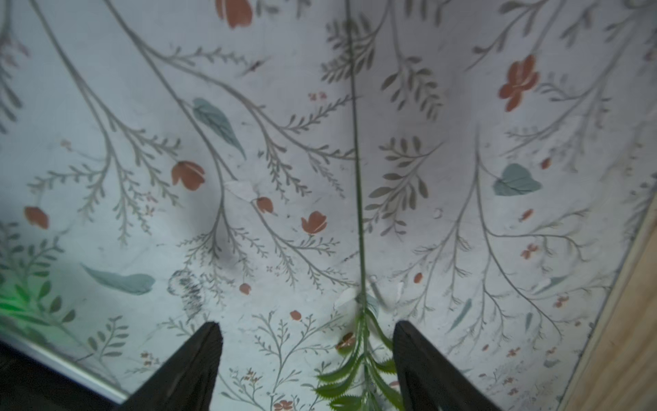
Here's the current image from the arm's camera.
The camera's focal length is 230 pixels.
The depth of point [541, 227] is 5.7 in.
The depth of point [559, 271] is 6.6 in.
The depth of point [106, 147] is 3.2 in.
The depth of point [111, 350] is 4.9 in.
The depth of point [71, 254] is 3.8 in.
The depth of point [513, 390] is 10.1 in.
